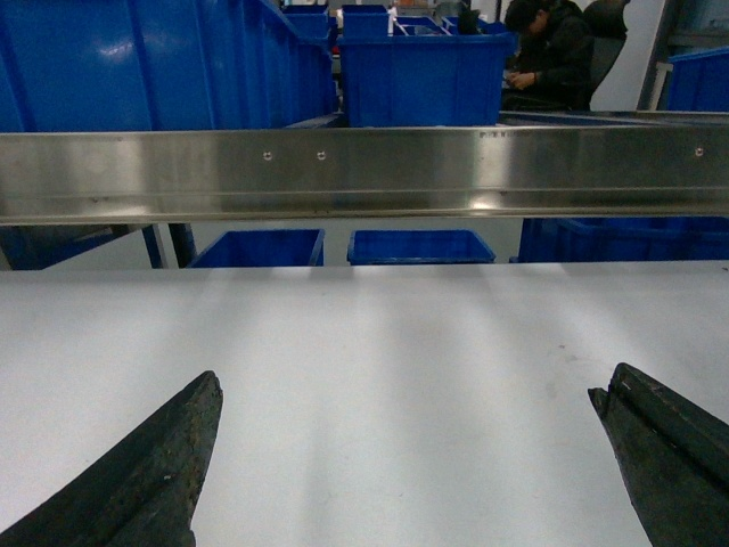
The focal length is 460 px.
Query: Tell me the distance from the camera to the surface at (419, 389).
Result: 16.2 inches
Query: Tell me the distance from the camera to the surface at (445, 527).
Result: 11.7 inches
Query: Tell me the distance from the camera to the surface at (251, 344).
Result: 18.5 inches
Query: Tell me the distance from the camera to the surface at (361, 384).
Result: 16.4 inches
